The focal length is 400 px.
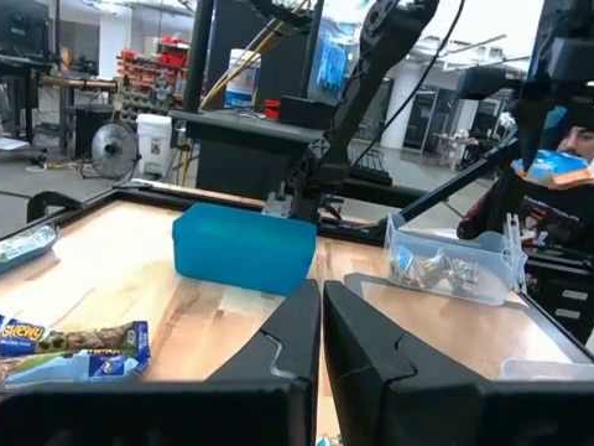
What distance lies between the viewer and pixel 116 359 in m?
0.334

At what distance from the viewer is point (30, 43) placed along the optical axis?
3322mm

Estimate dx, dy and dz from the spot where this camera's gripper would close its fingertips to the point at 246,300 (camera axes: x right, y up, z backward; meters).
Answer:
(-0.071, -0.079, -0.404)

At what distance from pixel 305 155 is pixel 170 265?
32.2 cm

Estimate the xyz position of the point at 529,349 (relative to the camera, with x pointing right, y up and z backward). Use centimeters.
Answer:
(30.2, -16.5, -52.7)

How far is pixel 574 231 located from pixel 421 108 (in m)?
3.124

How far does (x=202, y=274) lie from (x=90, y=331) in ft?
0.637

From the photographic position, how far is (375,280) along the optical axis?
661 mm

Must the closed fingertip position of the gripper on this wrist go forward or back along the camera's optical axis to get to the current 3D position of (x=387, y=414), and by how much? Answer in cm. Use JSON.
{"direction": "back", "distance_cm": 5.2}

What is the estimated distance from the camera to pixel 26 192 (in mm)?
2932

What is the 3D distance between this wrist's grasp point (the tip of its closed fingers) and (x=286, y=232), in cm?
49.6

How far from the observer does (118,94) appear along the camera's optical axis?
11.803ft

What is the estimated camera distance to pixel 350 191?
1.696 meters

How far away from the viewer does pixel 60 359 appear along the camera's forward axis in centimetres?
31.9

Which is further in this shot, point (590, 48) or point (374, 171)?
point (374, 171)

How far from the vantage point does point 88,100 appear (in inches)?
149.11

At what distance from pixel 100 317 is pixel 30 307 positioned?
7.4 centimetres

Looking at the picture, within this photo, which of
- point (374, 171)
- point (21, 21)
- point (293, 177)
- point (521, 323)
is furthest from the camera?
point (21, 21)

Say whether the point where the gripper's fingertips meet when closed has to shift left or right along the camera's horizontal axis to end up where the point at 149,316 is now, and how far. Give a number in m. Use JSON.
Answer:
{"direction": "left", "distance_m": 0.171}

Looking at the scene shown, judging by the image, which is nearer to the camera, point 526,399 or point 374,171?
point 526,399

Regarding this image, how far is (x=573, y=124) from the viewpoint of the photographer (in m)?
0.426

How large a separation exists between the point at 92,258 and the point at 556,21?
1.994 ft

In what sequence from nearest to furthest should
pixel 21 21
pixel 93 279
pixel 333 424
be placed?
1. pixel 333 424
2. pixel 93 279
3. pixel 21 21

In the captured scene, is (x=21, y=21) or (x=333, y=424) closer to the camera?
(x=333, y=424)

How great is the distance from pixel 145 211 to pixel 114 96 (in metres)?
3.527

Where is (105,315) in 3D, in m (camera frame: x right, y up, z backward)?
(-0.207, -0.099, -0.423)

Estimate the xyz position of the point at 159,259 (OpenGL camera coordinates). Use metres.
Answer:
(-0.202, -0.053, -0.578)
